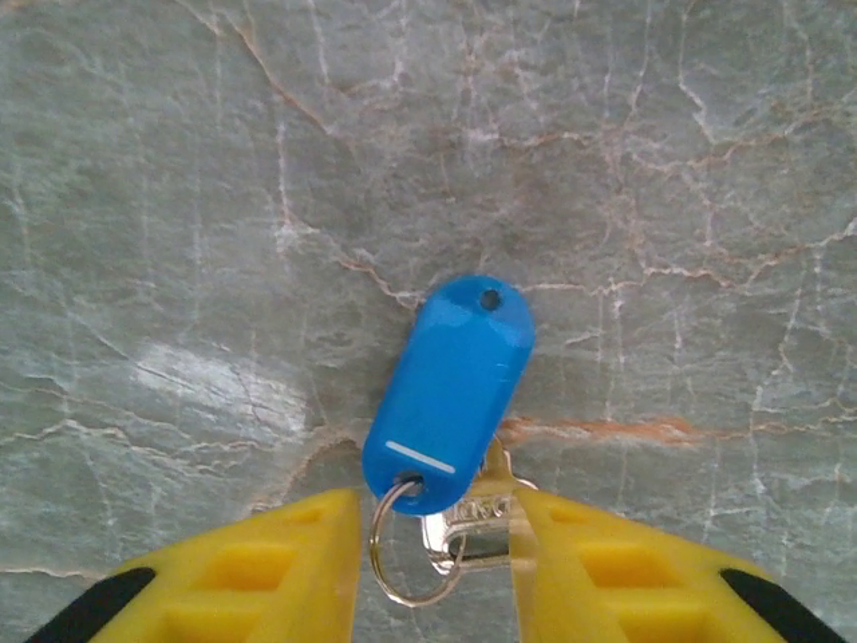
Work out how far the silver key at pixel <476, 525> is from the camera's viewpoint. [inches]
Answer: It's 4.3 in away.
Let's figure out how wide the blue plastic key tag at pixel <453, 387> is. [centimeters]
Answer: Around 2.2 cm across.
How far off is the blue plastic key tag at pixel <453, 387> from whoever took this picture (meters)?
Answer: The camera is 0.096 m from the blue plastic key tag at pixel <453, 387>.
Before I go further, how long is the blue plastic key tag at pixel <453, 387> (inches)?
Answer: Best guess, 1.9 in.
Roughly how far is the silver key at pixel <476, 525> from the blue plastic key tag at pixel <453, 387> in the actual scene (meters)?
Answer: approx 0.033 m
